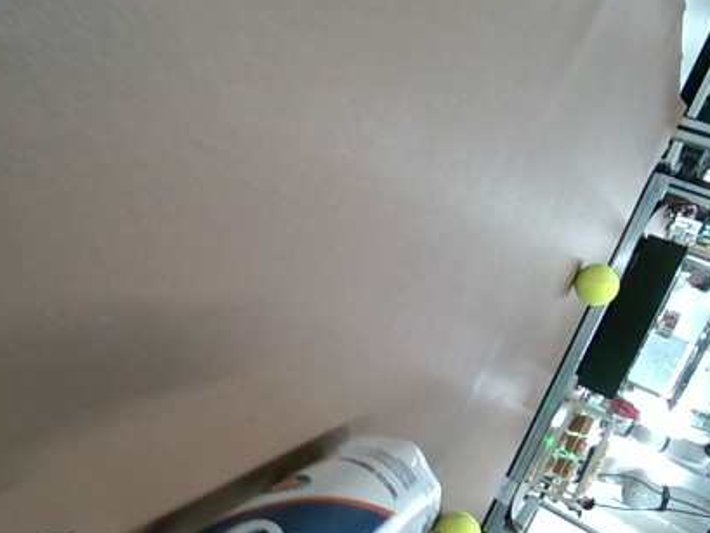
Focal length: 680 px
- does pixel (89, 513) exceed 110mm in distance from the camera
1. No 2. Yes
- 2.
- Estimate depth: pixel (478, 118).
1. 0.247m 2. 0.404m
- 2.
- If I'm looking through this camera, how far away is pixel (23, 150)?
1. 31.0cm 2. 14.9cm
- 2.
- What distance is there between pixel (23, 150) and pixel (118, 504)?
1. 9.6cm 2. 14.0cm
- 2.
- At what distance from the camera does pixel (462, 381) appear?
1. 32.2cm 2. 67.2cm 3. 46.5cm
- 2.
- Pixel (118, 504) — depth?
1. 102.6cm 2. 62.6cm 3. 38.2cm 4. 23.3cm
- 4.
